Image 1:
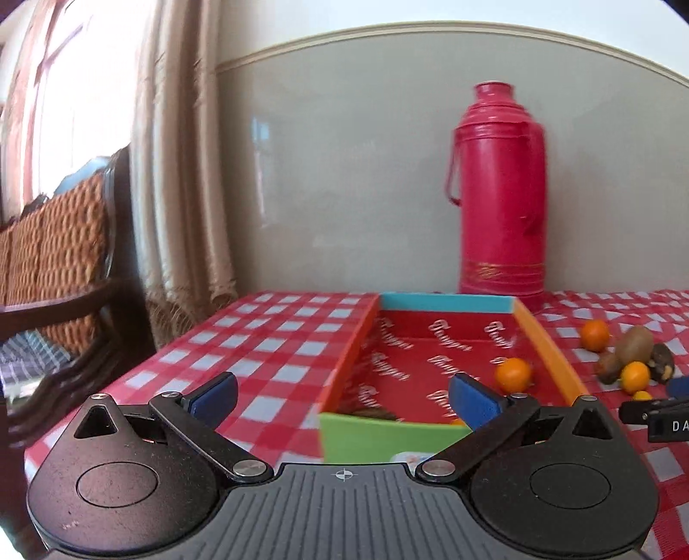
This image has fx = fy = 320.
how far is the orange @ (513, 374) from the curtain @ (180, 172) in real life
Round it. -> about 25 inches
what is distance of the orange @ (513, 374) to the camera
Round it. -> about 9 inches
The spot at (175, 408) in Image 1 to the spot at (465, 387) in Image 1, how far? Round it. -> about 4 inches
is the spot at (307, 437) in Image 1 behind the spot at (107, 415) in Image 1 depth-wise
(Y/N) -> Y
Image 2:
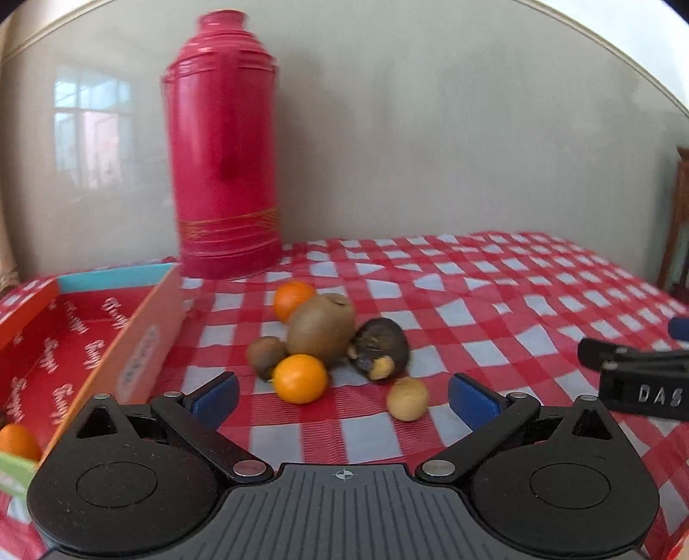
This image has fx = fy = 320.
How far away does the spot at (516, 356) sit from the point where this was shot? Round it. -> about 9 inches
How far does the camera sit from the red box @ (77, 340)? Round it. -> about 9 inches
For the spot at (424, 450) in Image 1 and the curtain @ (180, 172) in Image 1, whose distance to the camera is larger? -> the curtain @ (180, 172) in Image 1
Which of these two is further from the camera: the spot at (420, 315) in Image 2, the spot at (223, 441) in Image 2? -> the spot at (420, 315) in Image 2
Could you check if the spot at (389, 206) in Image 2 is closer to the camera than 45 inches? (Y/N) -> Y
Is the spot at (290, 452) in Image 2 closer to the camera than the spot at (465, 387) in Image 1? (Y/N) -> N
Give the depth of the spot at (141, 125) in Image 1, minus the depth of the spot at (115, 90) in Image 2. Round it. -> 5 inches
